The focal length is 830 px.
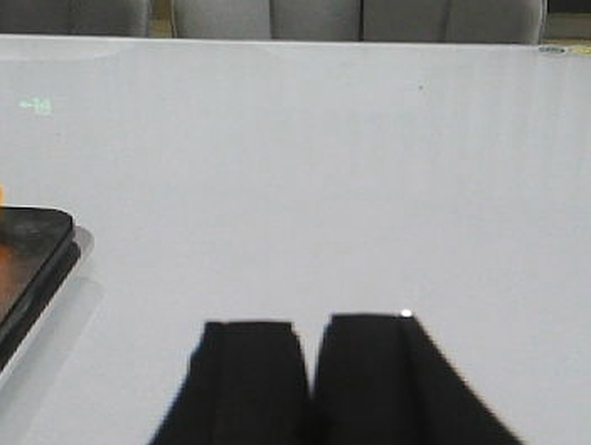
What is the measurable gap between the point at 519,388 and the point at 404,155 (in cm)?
25.9

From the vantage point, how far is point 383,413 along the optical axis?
0.10 m

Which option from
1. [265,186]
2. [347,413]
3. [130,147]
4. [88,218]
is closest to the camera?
[347,413]

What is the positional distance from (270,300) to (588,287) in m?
0.18

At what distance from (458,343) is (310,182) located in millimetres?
192

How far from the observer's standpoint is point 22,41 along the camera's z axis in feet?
2.90

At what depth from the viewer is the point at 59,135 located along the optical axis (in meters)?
0.66

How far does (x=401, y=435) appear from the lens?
3.65 inches

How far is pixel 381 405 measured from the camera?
0.10 metres

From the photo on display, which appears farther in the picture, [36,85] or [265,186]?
[36,85]

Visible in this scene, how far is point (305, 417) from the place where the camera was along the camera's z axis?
94mm

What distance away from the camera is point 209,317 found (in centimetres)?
44.8

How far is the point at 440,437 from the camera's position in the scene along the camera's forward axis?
0.09 m

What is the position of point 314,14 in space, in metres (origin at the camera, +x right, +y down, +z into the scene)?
(0.026, -0.290, 1.136)

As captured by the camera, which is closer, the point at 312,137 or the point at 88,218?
the point at 88,218

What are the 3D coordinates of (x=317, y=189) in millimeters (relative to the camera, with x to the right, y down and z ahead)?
(15, -23, 577)

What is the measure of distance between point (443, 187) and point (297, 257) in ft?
0.44

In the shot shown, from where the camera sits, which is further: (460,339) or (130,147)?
(130,147)

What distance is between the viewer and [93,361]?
16.39 inches

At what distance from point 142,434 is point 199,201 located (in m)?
0.22

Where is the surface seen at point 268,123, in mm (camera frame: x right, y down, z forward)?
(-22, -81, 679)

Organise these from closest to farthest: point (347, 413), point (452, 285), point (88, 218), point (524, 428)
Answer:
point (347, 413) → point (524, 428) → point (452, 285) → point (88, 218)

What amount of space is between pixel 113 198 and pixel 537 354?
0.977ft
